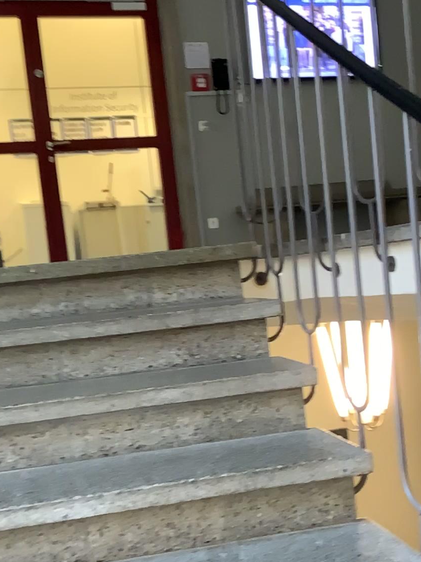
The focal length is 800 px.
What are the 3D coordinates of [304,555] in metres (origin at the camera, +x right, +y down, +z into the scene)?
(0.19, 0.56, 1.61)

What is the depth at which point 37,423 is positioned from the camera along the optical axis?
1939 mm

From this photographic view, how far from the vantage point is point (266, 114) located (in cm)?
246

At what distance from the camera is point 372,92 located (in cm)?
172

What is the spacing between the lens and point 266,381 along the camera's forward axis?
2.04 m

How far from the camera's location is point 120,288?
2.56 m

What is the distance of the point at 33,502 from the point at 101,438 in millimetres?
339

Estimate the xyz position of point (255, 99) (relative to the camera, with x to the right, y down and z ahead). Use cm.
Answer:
(14, -55, 248)

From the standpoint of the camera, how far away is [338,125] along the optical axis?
89.5 inches

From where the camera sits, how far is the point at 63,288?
8.31 feet

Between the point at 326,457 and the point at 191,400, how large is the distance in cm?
38

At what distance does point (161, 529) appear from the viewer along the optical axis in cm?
170

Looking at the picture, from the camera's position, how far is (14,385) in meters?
2.08

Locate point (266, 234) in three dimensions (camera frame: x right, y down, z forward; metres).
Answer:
(0.18, -0.14, 2.57)
